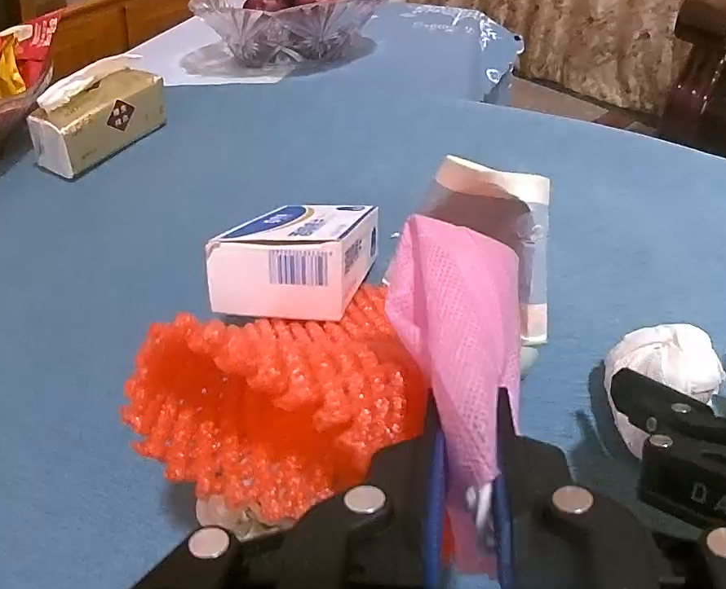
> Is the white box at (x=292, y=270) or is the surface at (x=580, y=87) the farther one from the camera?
The surface at (x=580, y=87)
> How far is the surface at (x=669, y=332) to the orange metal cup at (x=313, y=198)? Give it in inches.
Not found
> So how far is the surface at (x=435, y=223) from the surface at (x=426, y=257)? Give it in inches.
Approx. 0.5 inches
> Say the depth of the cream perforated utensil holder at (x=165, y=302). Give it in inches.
Cream perforated utensil holder not visible
